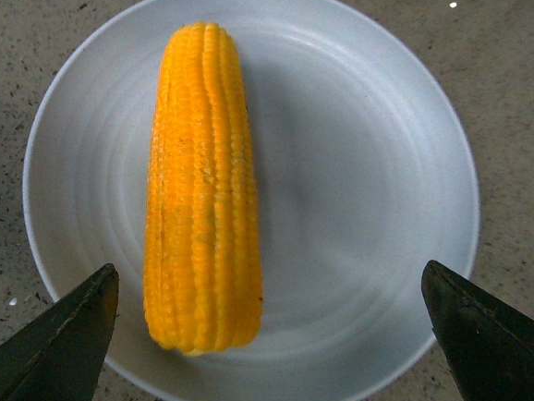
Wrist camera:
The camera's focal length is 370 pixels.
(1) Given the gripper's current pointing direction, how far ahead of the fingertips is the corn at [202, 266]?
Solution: For the fingertips to be even with the corn at [202, 266], the arm must advance 32 mm.
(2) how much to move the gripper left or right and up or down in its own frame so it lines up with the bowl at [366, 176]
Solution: The in-plane displacement from the gripper axis to the bowl at [366, 176] amounts to 64 mm right and 29 mm down.
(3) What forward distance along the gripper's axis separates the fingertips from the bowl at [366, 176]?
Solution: Moving straight along its axis, the tool tip reaches the level of the bowl at [366, 176] after 110 mm.
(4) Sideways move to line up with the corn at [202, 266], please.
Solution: The lateral move that lines the hand up with the corn at [202, 266] is 22 mm left.
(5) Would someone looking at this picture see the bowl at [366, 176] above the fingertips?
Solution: Yes.
